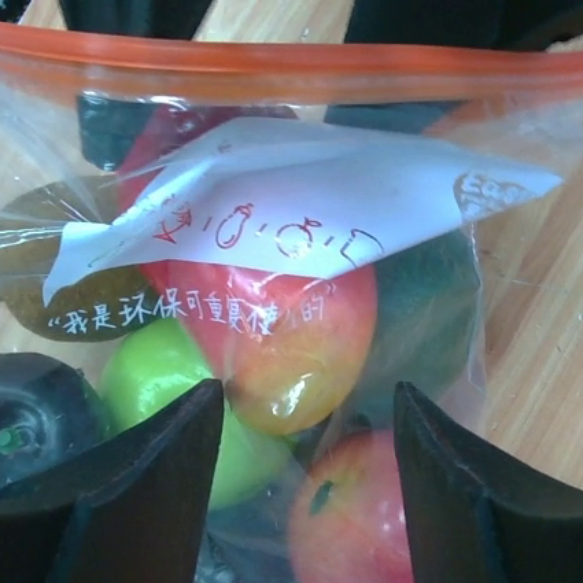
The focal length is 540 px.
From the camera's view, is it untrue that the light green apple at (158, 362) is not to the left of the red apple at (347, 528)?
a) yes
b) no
a)
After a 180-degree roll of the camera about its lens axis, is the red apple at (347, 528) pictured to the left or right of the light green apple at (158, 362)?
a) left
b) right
a)
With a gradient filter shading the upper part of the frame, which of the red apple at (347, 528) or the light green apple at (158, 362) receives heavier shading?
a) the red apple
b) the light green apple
b)
